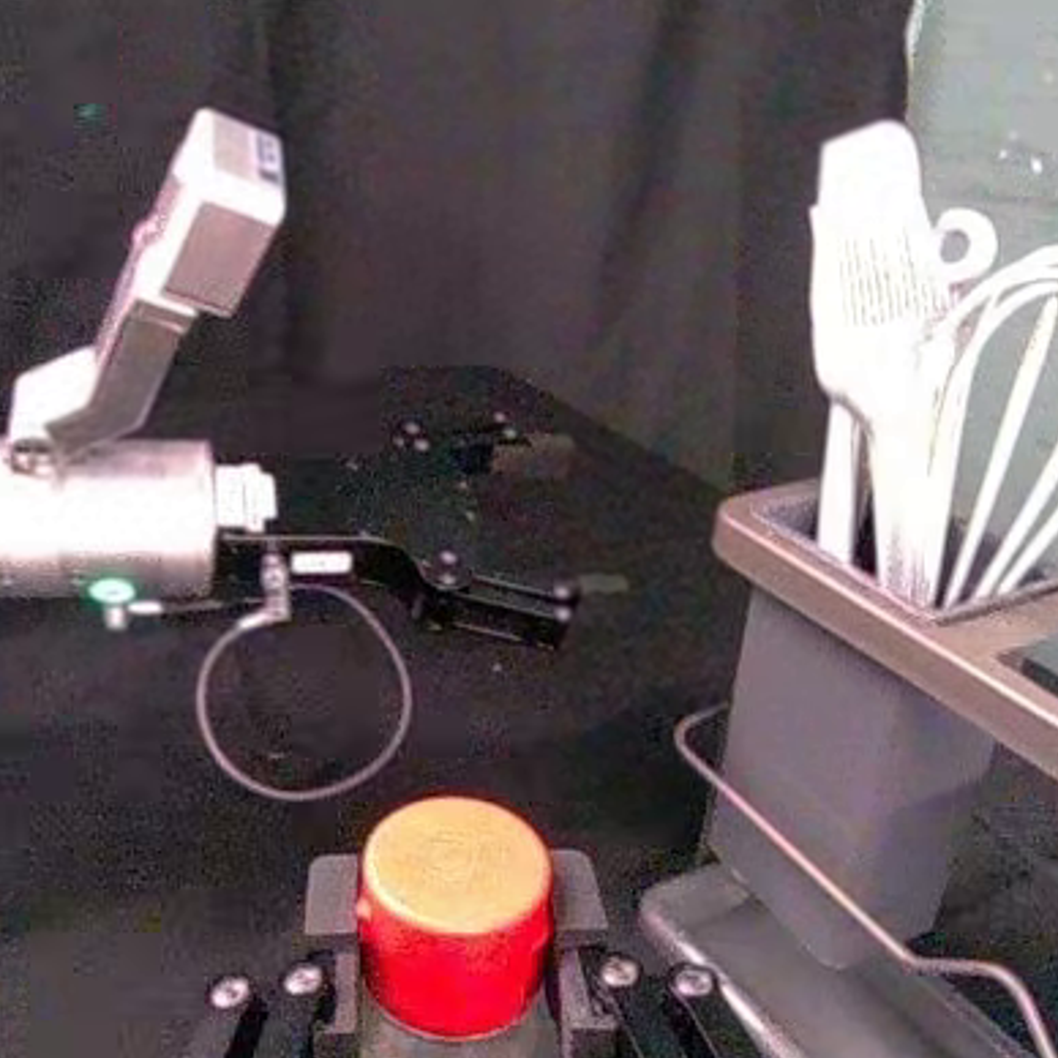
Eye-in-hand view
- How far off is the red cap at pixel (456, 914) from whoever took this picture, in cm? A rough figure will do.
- The red cap at pixel (456, 914) is at a depth of 13 cm.
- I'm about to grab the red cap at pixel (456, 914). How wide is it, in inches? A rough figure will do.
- To fit around the red cap at pixel (456, 914), the fingers should spread 1 in.
